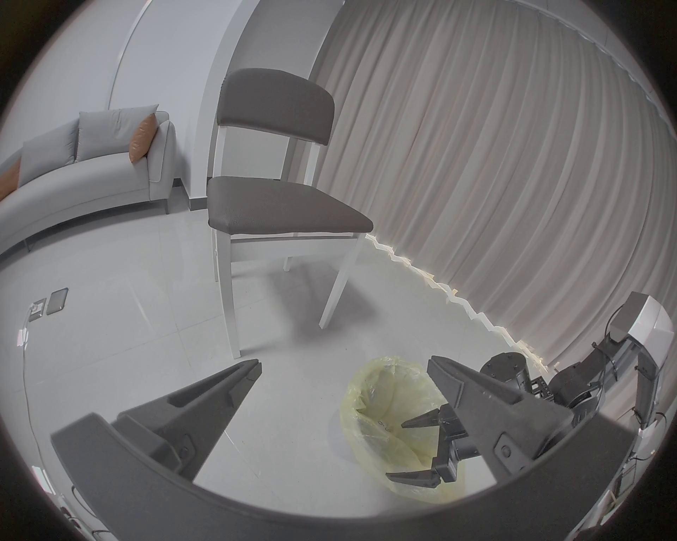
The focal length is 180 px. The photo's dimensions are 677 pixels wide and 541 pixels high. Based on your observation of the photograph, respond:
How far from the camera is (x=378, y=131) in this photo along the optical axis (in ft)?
4.325

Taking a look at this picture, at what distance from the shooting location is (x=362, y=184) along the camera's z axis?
5.151ft

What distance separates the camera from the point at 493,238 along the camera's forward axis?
100.6 cm

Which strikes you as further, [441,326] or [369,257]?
[369,257]

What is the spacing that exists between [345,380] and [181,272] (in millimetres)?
809

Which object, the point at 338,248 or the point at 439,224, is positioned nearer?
the point at 338,248

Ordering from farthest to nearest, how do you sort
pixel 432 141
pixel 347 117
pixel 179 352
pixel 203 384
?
pixel 347 117 > pixel 432 141 > pixel 179 352 > pixel 203 384

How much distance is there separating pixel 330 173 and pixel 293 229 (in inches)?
66.98

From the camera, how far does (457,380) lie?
0.197 ft

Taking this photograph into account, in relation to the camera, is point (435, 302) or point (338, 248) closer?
point (338, 248)

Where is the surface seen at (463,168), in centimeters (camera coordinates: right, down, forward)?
(87.0, -72.3, 101.9)

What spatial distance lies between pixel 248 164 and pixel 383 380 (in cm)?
237.5

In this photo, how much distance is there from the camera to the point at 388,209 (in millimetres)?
1492

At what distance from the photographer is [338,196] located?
69.28 inches

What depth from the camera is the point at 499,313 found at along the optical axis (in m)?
1.062

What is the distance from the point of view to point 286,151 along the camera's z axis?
204.0 cm

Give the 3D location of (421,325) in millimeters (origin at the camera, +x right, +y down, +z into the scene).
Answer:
(437, 288, 892)

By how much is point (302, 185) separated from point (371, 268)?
29.98 inches

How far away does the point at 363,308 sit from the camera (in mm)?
870

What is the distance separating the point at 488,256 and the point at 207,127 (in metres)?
2.103

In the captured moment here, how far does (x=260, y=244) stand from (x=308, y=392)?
1.448 ft

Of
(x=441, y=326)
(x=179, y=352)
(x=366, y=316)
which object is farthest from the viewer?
(x=441, y=326)

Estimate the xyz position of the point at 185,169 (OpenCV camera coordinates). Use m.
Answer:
(-1.246, -0.827, 1.082)
